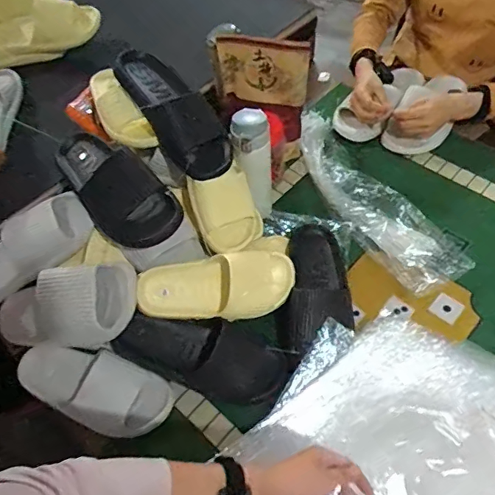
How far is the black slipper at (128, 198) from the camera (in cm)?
74.3
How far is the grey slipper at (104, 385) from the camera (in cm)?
73.2
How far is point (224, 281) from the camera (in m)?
0.714
